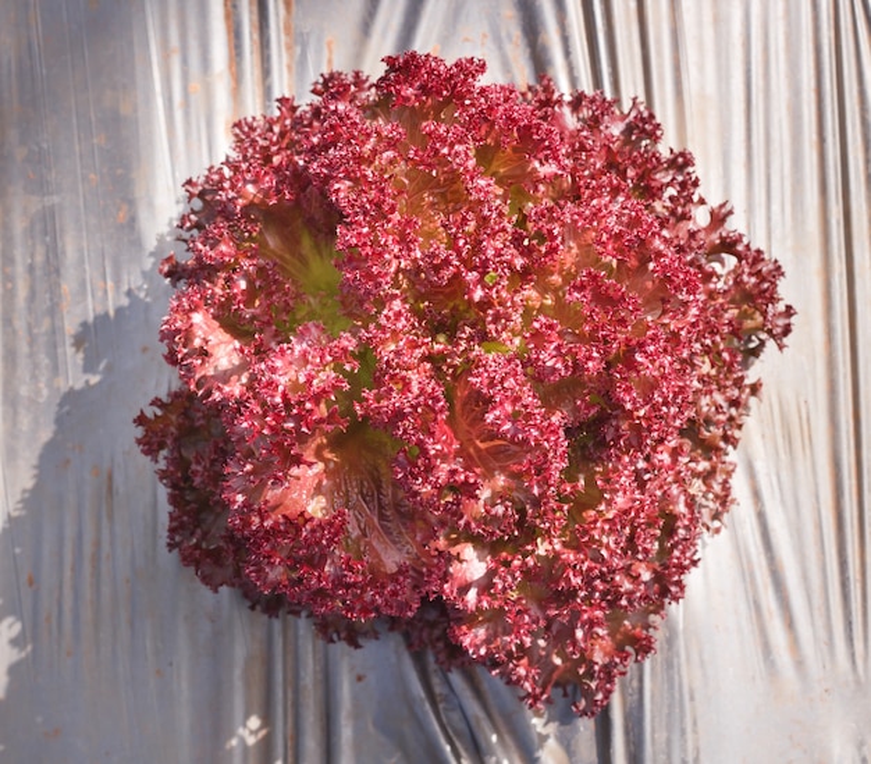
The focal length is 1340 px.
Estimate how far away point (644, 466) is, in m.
0.520
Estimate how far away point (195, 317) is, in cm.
50.2
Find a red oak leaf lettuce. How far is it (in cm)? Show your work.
Location: (461, 370)
Opposite edges: (244, 120), (661, 610)
Span in pixels = √((661 - 244)² + (610 - 120)²) = 643 px
True span ≈ 24.0 cm
Distance = focal length × true span / span in pixels = 1340 × 24.0 / 643 = 50.0 cm
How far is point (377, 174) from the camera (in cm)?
48.8
